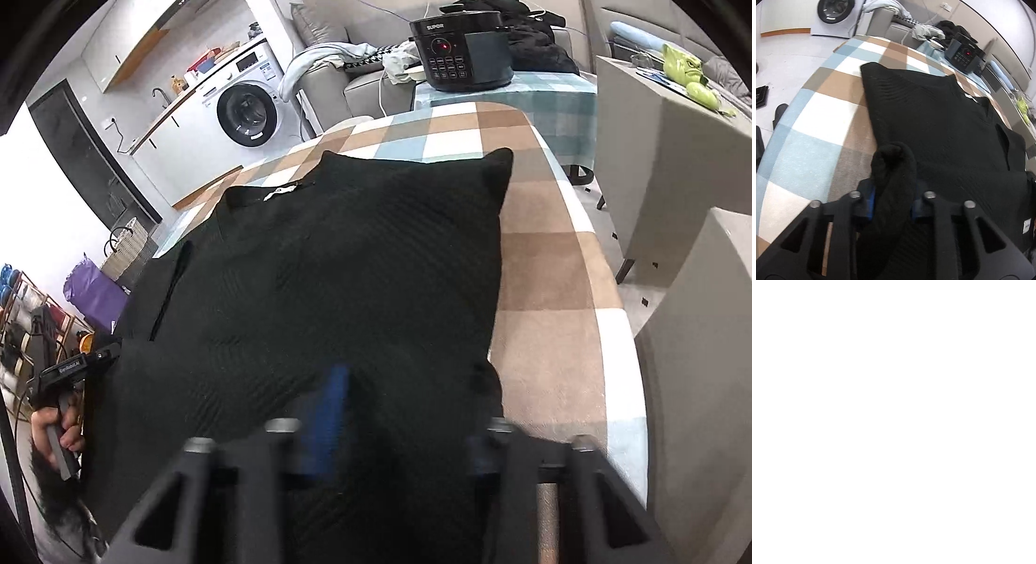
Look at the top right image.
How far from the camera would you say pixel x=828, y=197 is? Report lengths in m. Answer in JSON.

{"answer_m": 0.119}

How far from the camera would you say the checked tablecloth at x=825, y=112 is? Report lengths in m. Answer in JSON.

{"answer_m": 0.166}

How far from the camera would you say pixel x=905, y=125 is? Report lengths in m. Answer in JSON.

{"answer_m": 0.196}

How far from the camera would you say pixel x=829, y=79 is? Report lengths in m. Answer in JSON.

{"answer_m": 0.199}

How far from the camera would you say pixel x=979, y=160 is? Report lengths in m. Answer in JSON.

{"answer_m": 0.228}

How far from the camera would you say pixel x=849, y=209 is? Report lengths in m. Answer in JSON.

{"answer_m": 0.067}

